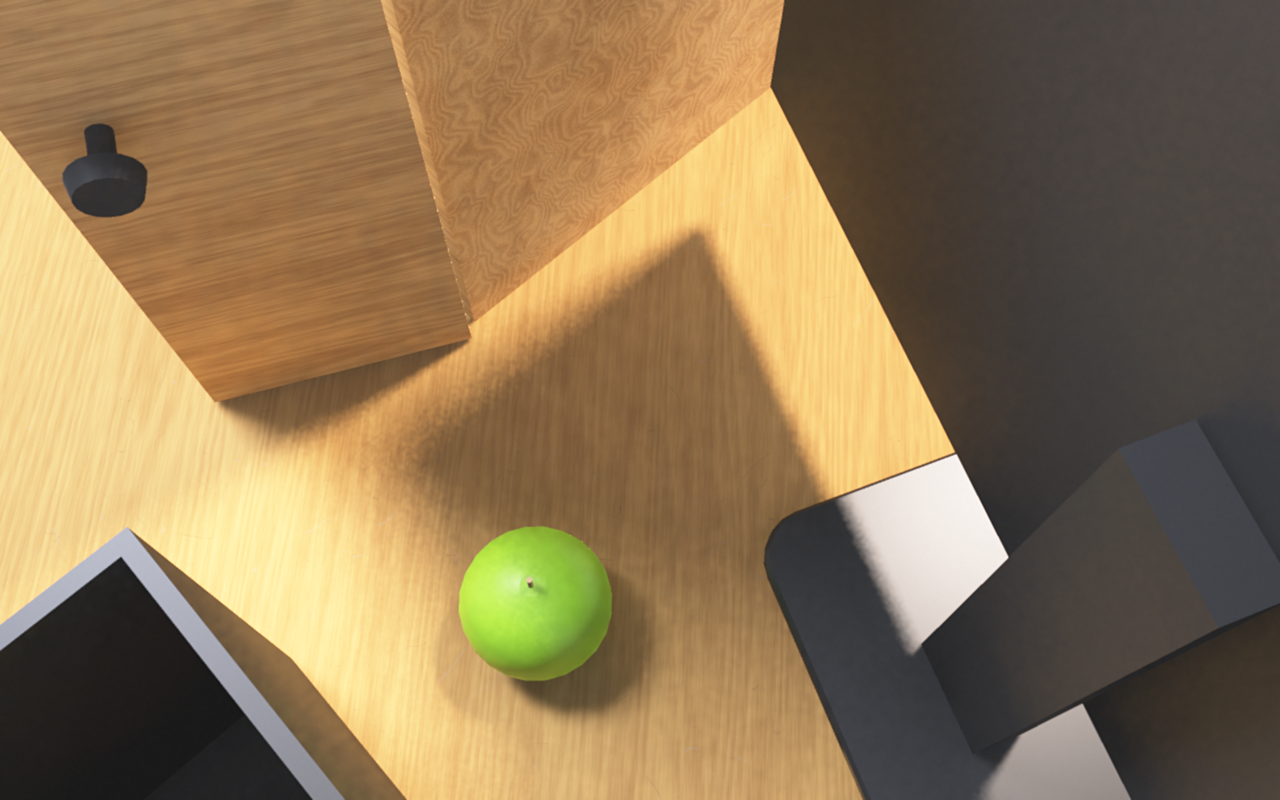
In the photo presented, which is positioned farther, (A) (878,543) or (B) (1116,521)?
(A) (878,543)

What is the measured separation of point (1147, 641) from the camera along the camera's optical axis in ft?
1.276

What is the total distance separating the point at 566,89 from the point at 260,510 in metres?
0.261

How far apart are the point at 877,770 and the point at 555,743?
15.0cm

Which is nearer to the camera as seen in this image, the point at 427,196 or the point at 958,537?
the point at 427,196

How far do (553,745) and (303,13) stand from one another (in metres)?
0.348

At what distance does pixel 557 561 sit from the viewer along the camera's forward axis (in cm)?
57.6

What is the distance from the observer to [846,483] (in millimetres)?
657

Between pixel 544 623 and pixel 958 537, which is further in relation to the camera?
pixel 958 537

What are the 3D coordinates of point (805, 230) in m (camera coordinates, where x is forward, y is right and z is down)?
(0.713, 0.092, -0.094)

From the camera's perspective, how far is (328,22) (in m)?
0.438

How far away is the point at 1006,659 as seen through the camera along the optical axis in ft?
1.676

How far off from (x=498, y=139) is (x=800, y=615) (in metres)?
0.265

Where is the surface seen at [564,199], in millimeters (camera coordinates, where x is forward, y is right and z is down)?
(661, -39, -103)

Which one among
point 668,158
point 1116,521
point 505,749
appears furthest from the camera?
point 668,158

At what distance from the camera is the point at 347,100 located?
0.478 metres

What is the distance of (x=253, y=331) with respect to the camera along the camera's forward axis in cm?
61.3

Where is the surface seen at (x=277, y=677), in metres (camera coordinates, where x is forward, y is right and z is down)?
(0.485, -0.137, 0.105)

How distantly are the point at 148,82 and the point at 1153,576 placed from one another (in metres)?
0.360

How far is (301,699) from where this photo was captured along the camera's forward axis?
0.504 m

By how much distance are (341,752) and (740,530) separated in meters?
0.238

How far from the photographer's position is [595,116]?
621 mm

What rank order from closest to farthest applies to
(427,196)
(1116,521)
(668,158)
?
(1116,521), (427,196), (668,158)
